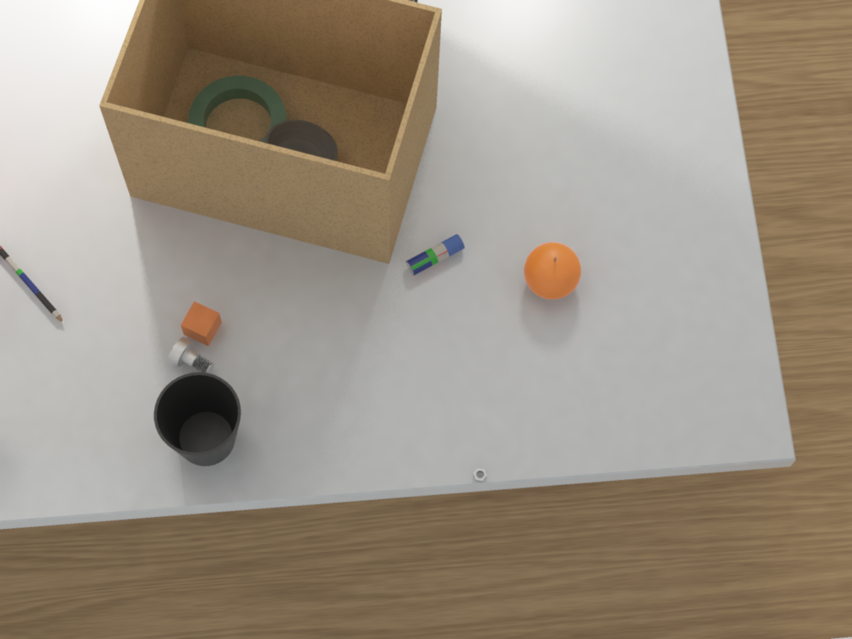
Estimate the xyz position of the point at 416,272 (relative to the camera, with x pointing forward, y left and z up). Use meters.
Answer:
(1.886, 0.010, 0.052)

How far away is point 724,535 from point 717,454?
0.639m

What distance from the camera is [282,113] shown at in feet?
6.340

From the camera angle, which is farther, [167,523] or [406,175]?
[167,523]

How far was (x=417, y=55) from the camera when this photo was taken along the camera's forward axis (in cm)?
185.6

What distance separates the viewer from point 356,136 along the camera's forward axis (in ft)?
6.401

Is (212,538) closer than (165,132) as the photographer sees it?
No

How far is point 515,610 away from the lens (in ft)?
7.873

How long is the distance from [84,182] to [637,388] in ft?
2.146

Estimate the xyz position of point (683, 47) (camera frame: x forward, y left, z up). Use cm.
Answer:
(200.2, -29.9, 31.5)

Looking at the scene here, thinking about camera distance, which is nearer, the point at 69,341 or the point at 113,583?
the point at 69,341

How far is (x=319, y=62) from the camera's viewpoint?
193.0cm

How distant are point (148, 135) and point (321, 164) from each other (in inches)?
7.45

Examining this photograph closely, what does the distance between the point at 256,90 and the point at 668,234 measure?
1.605 feet

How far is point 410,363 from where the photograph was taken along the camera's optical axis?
1.862 m

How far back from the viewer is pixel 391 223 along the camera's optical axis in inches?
71.53

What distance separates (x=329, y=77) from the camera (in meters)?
1.959
